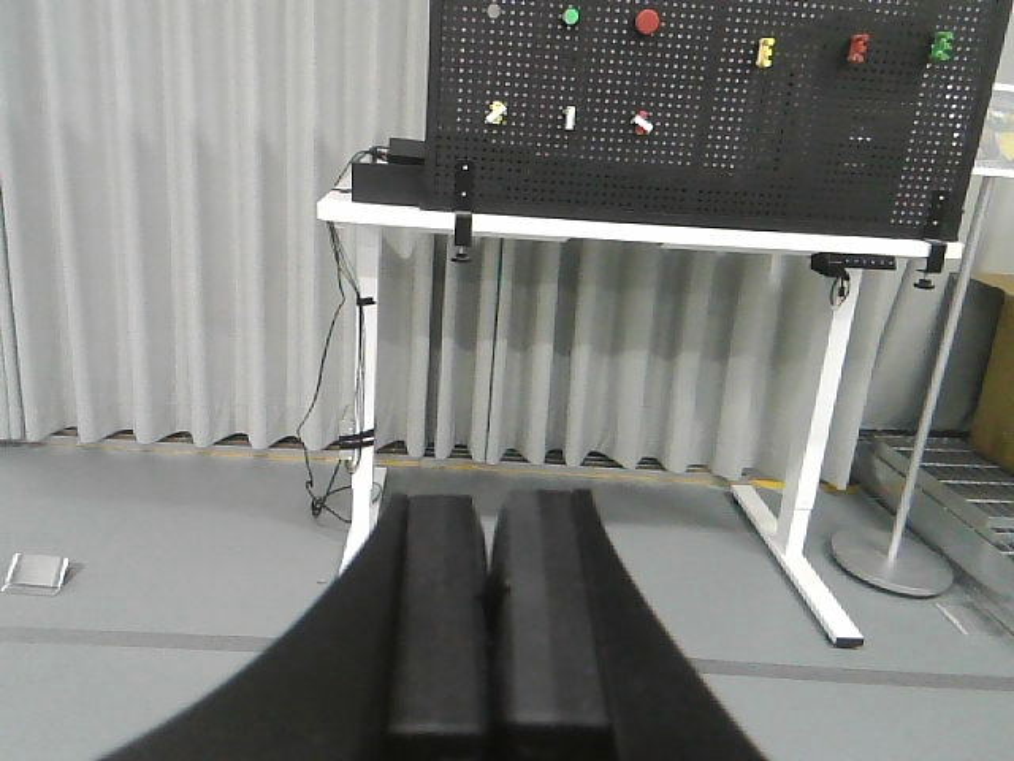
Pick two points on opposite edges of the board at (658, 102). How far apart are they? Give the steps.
Real size: about 97.8 cm
Edges: (428, 89), (983, 121)
Size in the image = sqrt((983 - 428)^2 + (121 - 89)^2) = 556 px
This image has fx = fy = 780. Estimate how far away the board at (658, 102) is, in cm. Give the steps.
Distance from the camera = focal length * real size / size in the image = 780 * 97.8 / 556 = 137.2 cm
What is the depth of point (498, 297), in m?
2.127
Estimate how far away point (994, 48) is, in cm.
134.4
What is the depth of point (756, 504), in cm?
217.7
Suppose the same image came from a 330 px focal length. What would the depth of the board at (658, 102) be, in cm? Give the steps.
Distance from the camera = focal length * real size / size in the image = 330 * 97.8 / 556 = 58.0 cm
